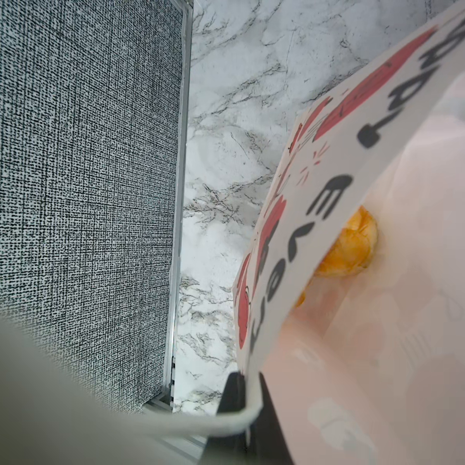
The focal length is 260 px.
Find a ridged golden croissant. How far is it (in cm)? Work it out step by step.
Location: (347, 259)
Edges: (336, 276), (373, 219)
Apparent span = √((373 - 336)² + (276 - 219)²) = 68 px
Real span ≈ 5.5 cm
Depth = focal length · real span / apparent span = 260 · 5.5 / 68 = 21.0 cm
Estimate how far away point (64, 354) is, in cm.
34.9
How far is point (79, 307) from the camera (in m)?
0.362
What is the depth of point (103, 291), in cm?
39.3
